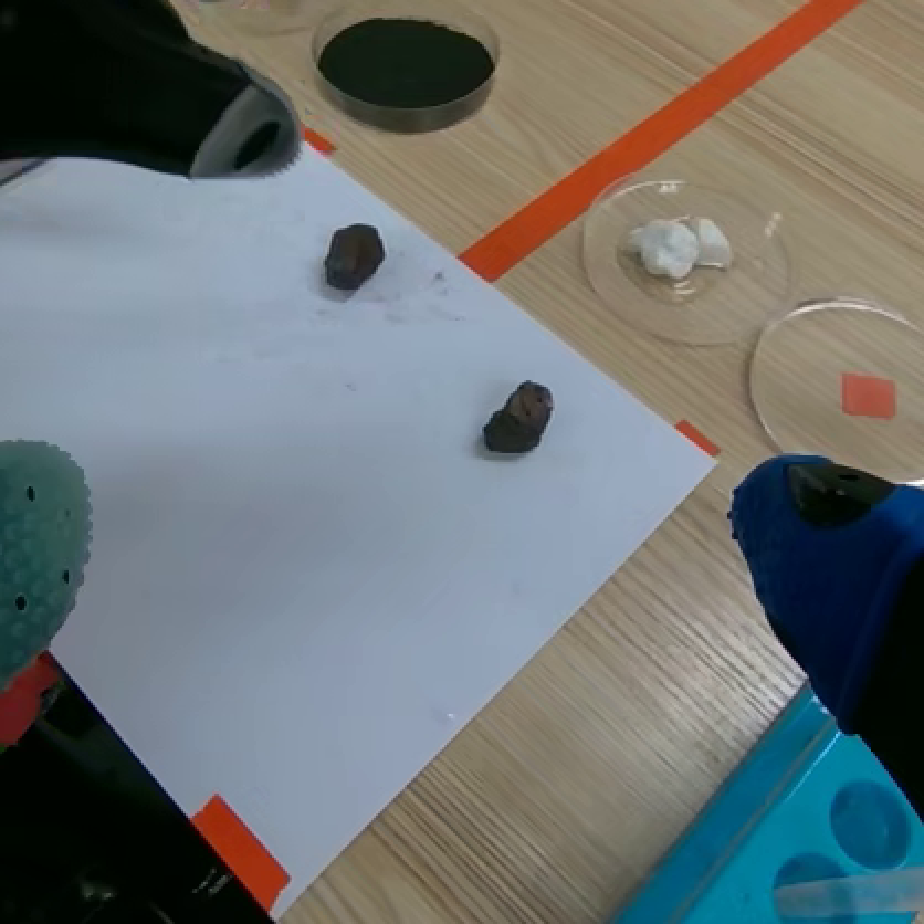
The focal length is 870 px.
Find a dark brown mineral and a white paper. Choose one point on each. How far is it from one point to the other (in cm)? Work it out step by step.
Dark brown mineral: at (513, 429), depth ≈ 31.1 cm
White paper: at (321, 578), depth ≈ 29.7 cm
Offset in the image plane ≈ 8.4 cm
Depth offset = 31.1 − 29.7 = 1.4 cm
Total distance = √(offset in the image plane² + depth offset²) = √(8.4² + 1.4²) = 8.5 cm
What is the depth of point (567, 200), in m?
0.39
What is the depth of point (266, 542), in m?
0.30
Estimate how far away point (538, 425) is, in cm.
31.2
